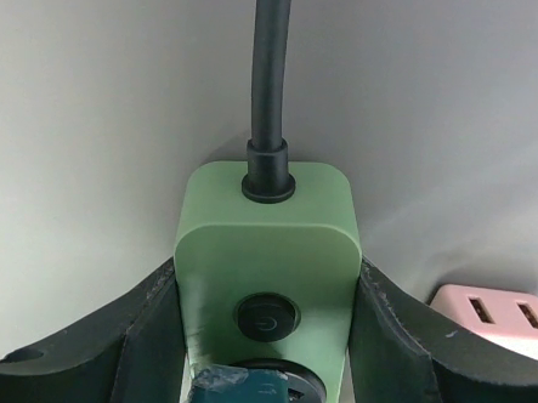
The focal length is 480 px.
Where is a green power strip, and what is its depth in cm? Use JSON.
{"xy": [294, 249], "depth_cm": 11.2}
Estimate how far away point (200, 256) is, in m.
0.113
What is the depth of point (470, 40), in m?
0.118
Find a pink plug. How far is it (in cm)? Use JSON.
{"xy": [517, 322], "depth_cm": 15.3}
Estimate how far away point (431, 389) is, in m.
0.068
